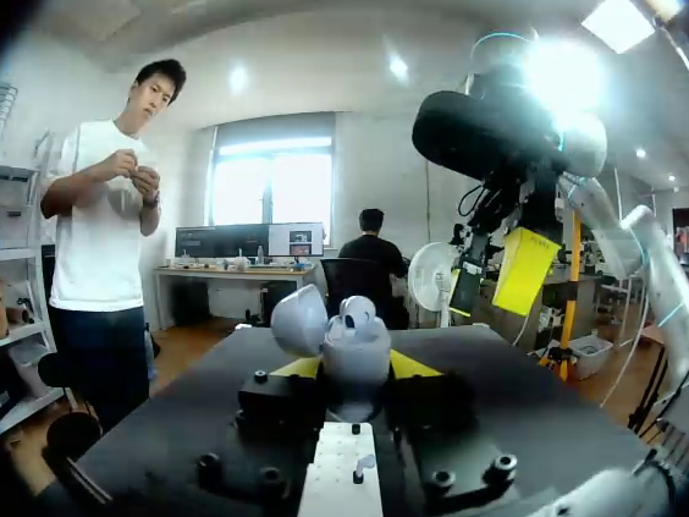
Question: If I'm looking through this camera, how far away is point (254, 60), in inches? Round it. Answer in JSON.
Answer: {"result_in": 67}

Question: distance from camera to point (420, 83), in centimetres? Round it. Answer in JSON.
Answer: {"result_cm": 208}

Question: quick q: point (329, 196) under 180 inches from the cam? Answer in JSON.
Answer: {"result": true}

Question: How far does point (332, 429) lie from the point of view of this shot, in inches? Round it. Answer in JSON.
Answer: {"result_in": 10}

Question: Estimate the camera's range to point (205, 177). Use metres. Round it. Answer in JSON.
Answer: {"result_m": 2.91}

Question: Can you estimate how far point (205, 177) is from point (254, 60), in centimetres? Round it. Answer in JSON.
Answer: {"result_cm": 173}

